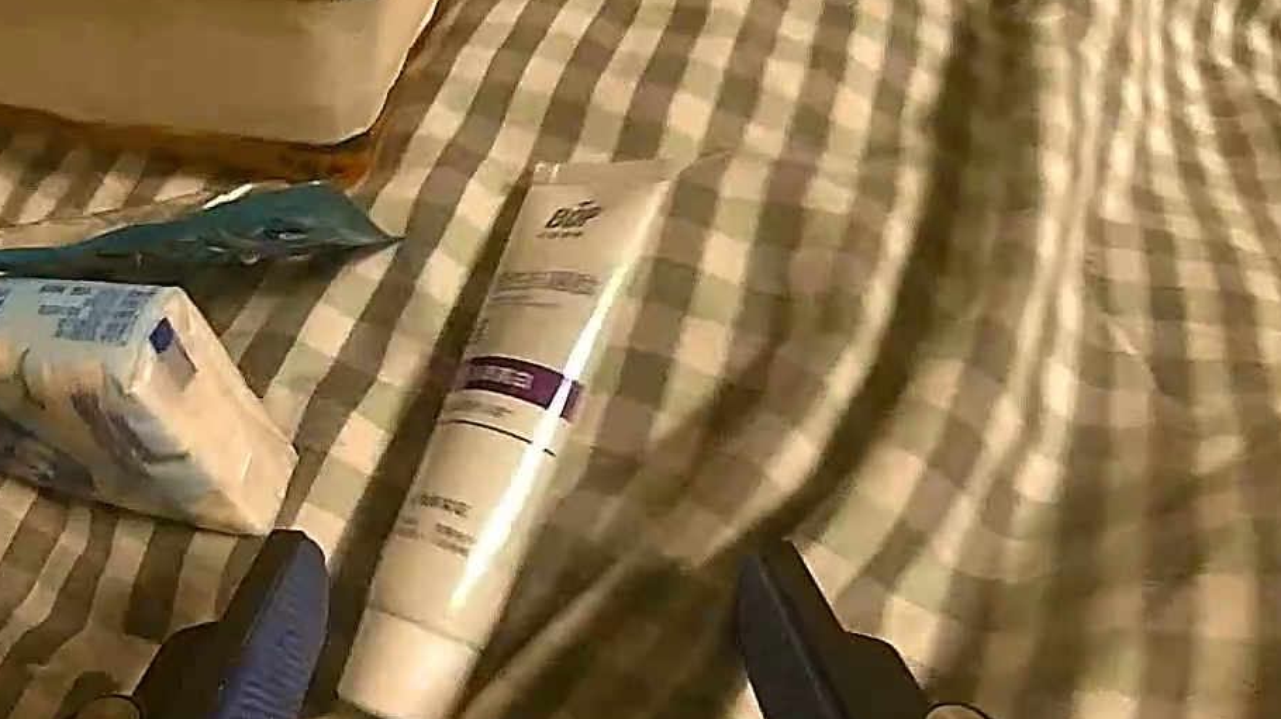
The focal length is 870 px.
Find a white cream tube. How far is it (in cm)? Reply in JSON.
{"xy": [521, 425], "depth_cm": 14.7}
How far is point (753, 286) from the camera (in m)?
0.17
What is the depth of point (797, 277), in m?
0.17
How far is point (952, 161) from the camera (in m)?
0.18
